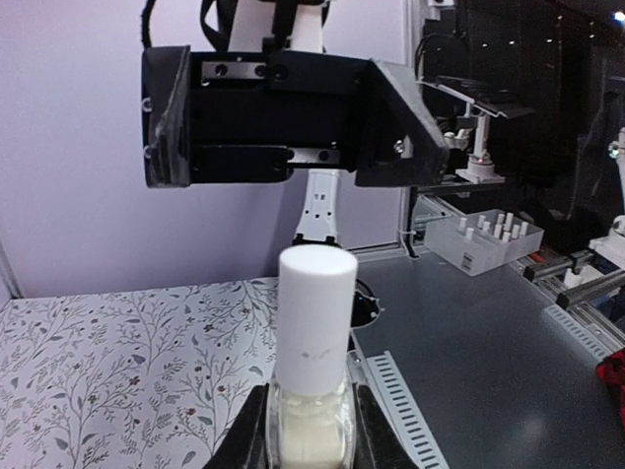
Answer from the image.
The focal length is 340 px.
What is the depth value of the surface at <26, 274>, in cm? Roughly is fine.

64

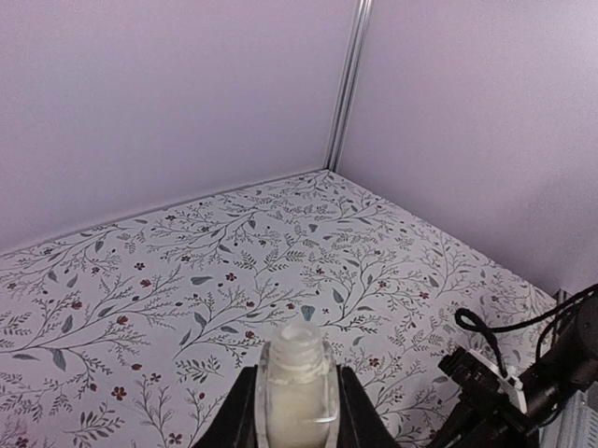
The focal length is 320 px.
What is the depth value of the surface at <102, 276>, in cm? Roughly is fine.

40

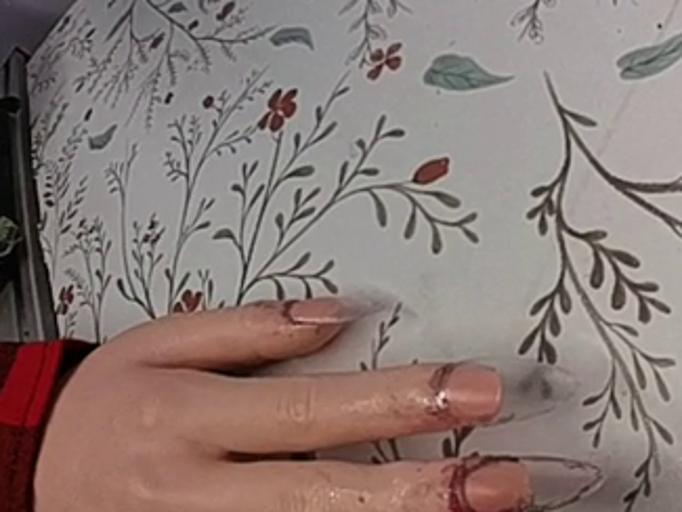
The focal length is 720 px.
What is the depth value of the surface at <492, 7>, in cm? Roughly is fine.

20

